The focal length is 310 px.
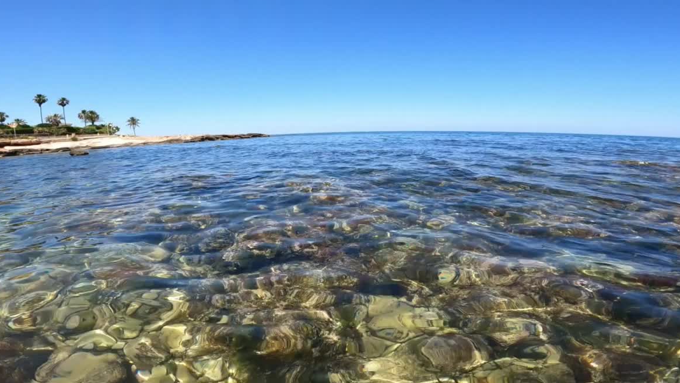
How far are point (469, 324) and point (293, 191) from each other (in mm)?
7292

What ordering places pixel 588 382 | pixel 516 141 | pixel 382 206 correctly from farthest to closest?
1. pixel 516 141
2. pixel 382 206
3. pixel 588 382

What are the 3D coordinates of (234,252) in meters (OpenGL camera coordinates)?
(-1.78, -1.02, -5.11)

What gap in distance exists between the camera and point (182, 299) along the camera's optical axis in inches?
147

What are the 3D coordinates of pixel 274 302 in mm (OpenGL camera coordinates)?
(-800, -1347, -3702)

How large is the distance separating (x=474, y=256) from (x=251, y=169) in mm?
13451

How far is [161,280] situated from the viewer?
13.6 ft

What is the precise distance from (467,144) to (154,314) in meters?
36.3

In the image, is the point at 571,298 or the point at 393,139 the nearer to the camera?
the point at 571,298

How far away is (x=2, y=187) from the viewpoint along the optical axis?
12.8 meters

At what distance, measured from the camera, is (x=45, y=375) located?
100 inches

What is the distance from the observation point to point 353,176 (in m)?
12.9

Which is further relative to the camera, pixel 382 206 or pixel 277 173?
pixel 277 173

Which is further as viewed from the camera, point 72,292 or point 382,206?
point 382,206

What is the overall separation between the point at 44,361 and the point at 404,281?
3.88m

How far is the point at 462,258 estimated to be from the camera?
4840 millimetres

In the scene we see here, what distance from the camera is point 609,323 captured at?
10.8 feet

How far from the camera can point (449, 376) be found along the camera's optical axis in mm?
2613

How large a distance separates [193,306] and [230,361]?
3.71ft

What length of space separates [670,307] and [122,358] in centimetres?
578

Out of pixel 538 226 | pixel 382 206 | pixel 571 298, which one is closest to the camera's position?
pixel 571 298

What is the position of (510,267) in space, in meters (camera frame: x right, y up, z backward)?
(2.45, -1.10, -4.52)

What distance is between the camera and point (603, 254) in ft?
16.5
